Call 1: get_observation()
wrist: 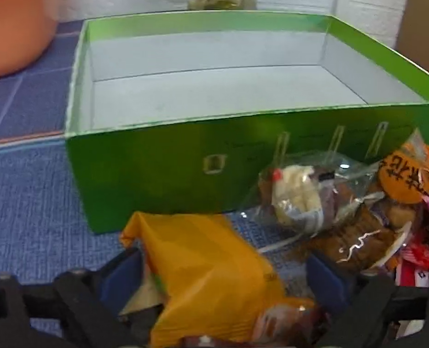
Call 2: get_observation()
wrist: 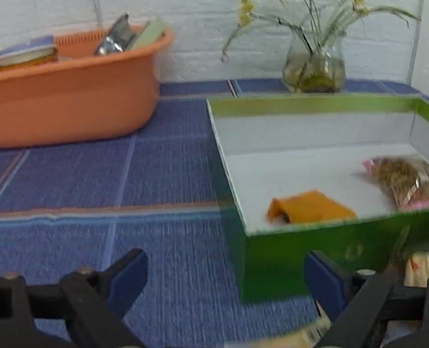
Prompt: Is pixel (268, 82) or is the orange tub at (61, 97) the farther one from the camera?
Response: pixel (268, 82)

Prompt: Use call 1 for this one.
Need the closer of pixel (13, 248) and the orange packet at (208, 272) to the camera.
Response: the orange packet at (208, 272)

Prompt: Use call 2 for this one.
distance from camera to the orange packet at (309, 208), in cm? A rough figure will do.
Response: roughly 28 centimetres

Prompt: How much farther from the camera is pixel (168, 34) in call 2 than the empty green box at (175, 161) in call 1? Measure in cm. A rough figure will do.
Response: 29 centimetres

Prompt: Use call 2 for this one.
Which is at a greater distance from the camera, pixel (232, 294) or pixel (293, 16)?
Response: pixel (293, 16)

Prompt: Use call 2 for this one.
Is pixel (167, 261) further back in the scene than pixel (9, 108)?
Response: no

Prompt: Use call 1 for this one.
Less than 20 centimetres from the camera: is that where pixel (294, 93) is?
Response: no

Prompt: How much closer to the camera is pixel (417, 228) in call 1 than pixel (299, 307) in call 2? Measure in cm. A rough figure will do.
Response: 5 centimetres

